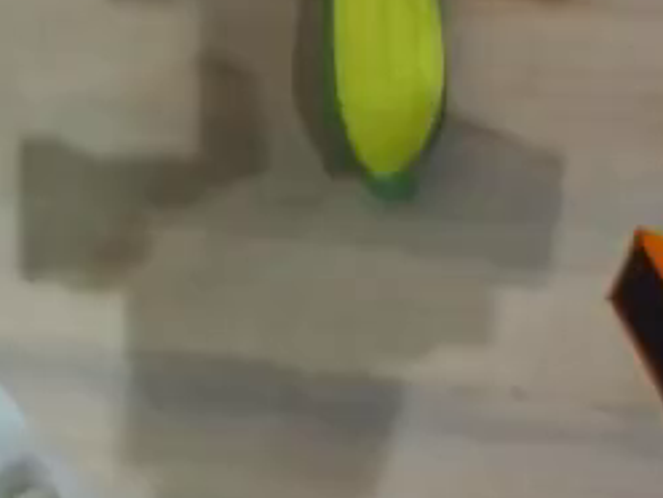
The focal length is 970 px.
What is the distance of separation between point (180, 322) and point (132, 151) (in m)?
0.062

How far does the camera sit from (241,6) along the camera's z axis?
32.9 centimetres

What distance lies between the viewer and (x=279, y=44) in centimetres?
33.3

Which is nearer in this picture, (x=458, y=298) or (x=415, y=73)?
(x=415, y=73)

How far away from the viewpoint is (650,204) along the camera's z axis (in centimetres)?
36.7

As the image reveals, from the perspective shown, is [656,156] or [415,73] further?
[656,156]

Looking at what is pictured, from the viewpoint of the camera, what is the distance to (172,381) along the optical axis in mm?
339

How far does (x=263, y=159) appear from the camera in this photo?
0.336 metres

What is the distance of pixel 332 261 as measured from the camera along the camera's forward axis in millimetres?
345

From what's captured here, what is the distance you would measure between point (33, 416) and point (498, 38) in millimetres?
207

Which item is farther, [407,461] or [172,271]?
[407,461]

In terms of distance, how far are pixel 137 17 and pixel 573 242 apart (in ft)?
0.560

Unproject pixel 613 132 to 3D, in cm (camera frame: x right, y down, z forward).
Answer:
(9.5, -4.0, 36.1)

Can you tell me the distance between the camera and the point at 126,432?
0.338 m

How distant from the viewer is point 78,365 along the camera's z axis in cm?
33.1

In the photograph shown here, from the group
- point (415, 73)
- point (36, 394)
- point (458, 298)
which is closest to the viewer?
point (415, 73)

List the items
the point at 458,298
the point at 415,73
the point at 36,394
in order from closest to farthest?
the point at 415,73
the point at 36,394
the point at 458,298

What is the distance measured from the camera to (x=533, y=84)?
1.158 ft

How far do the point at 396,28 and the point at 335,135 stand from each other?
2.02 inches

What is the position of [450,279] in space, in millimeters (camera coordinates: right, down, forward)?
(40, 11, 355)

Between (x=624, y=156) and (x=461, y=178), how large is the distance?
57mm

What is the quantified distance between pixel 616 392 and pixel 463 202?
9.1 centimetres

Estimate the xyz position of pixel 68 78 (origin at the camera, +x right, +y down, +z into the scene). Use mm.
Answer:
(-88, -57, 319)
